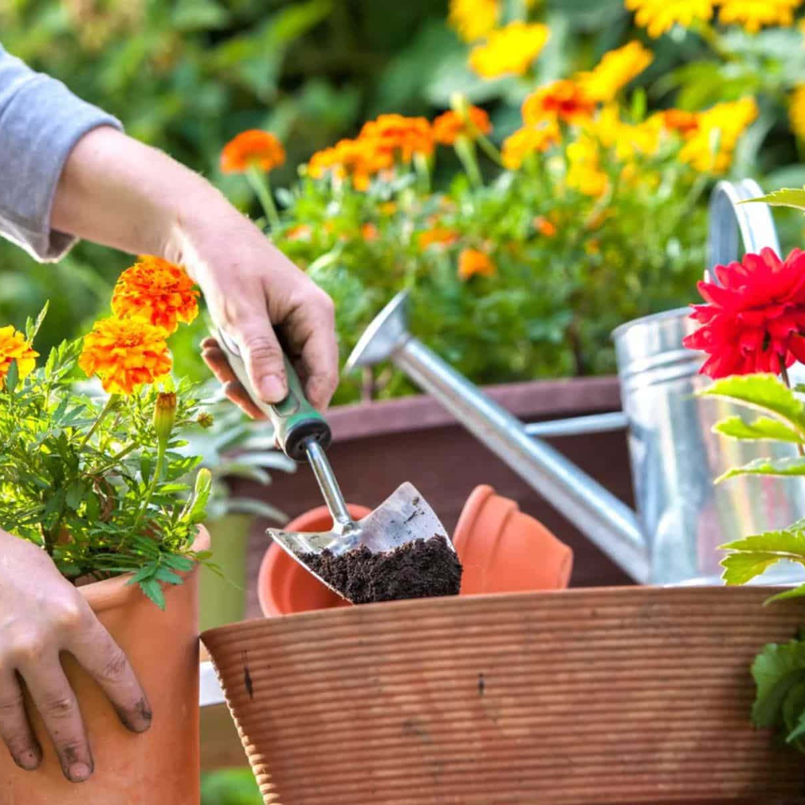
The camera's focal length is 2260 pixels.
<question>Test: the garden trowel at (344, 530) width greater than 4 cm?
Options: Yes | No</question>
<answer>Yes</answer>
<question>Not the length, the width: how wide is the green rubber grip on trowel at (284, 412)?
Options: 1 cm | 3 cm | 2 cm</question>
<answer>3 cm</answer>
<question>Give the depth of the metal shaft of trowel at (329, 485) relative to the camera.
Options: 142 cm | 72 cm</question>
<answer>142 cm</answer>
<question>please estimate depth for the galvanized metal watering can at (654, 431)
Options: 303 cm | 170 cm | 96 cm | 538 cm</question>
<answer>170 cm</answer>
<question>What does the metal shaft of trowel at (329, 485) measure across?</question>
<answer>1 cm</answer>
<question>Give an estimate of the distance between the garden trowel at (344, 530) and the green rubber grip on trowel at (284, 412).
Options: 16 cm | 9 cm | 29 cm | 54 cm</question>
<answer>9 cm</answer>
